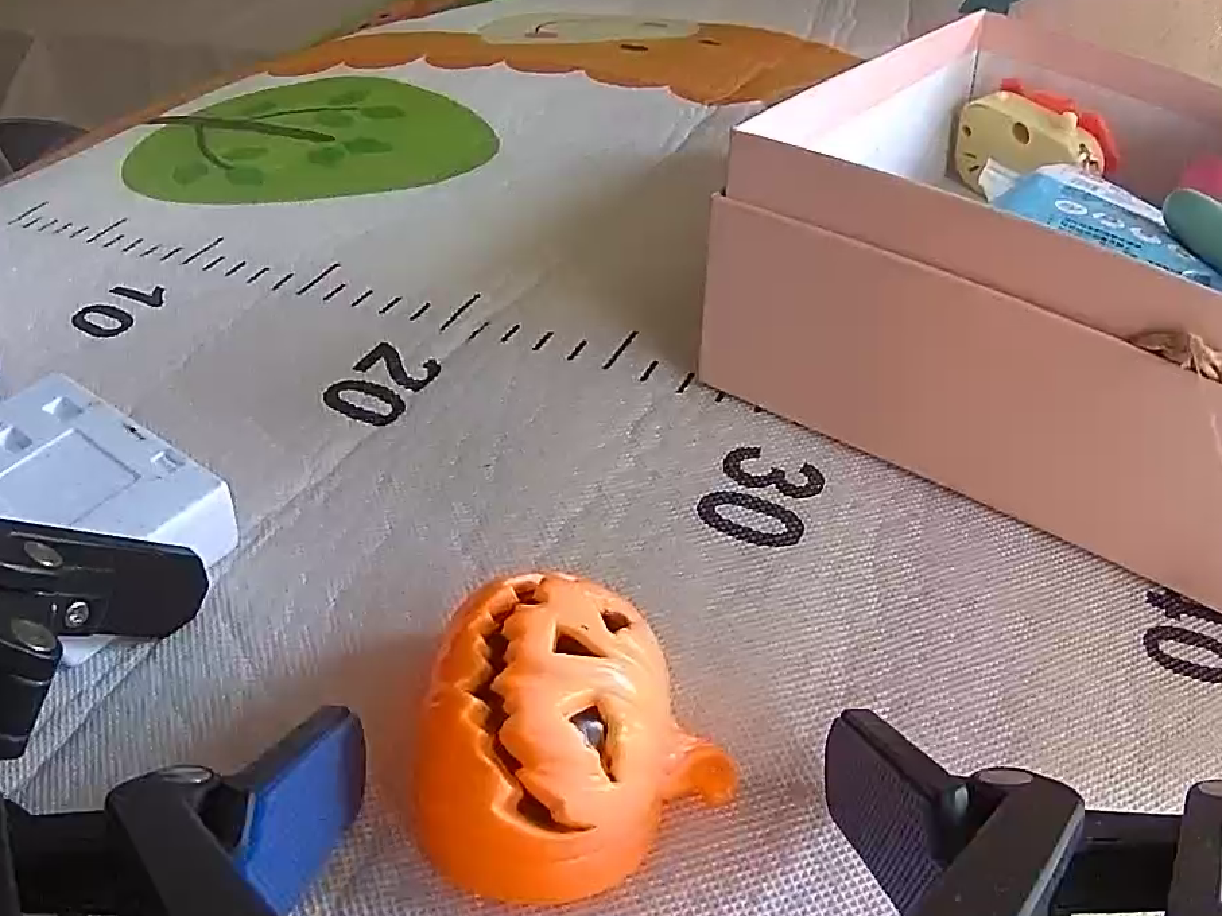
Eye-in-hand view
Q1. Does the orange pumpkin toy @ (551, 757) measure less than 11 centimetres from side to side? Yes or no?
A1. yes

Q2. What is the depth value of the orange pumpkin toy @ (551, 757)? Use centimeters. No need to be exact.
A2. 14 centimetres from the camera.

Q3. what is distance of the pink cardboard box @ (949, 338) to the camera
Use centimeters. No need to be exact.
A3. That's 20 centimetres.

